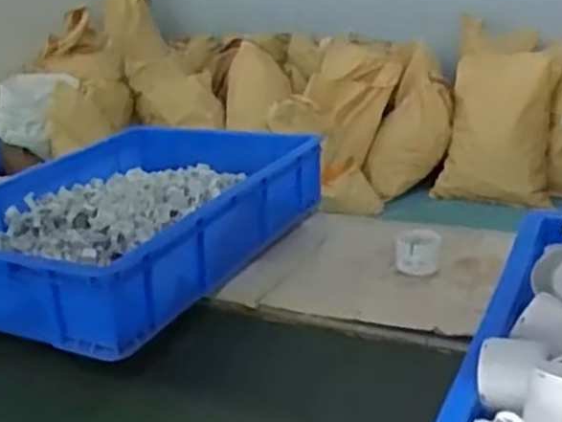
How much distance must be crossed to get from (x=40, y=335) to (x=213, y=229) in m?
0.263

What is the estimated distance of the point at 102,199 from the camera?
1.183 meters

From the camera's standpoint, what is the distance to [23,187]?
119.1 cm

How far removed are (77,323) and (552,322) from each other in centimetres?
52.5

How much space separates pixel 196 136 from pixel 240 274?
14.44 inches

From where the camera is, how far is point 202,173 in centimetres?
117.2

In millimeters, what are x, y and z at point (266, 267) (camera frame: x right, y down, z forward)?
(-22, 82, 1108)

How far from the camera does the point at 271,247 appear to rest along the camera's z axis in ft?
3.844

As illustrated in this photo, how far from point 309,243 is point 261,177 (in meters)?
0.143

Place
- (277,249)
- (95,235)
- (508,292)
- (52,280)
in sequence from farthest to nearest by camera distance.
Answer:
(277,249)
(95,235)
(52,280)
(508,292)

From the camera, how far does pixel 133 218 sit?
3.504 ft

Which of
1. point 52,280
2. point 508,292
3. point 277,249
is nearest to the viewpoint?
point 508,292

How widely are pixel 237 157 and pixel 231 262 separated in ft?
1.102

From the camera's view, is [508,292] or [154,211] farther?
[154,211]

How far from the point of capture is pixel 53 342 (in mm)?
905

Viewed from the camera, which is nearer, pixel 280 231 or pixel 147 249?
pixel 147 249

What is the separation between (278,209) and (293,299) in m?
0.211

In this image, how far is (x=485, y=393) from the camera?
1.972 ft

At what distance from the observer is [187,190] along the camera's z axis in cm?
112.5

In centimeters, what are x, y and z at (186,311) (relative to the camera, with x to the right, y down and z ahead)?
(-12.1, 12.8, 96.6)

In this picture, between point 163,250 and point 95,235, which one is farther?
point 95,235

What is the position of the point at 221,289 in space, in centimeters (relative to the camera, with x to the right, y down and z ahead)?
(-8.1, 10.6, 102.6)

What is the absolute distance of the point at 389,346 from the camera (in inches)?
36.03
